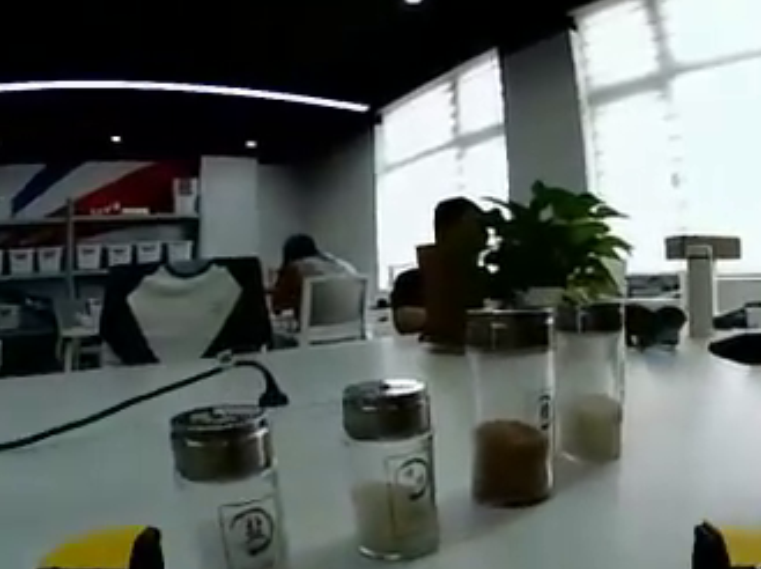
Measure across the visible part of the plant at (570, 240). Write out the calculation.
Real size ≈ 28.8 cm
Edge pixels: (491, 240), (621, 240)
Size in the image = 621 - 491 = 130 px
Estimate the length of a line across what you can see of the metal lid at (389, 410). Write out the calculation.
Real size ≈ 4.1 cm
Edge pixels: (343, 410), (429, 410)
Size in the image = 429 - 343 = 86 px
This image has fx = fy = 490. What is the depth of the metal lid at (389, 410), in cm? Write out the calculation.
Distance from the camera = focal length * real size / size in the image = 490 * 4.1 / 86 = 23.4 cm
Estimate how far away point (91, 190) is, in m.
3.986
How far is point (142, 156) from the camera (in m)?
4.308
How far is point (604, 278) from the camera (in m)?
1.034
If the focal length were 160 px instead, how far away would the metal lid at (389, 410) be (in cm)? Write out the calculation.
Distance from the camera = focal length * real size / size in the image = 160 * 4.1 / 86 = 7.6 cm
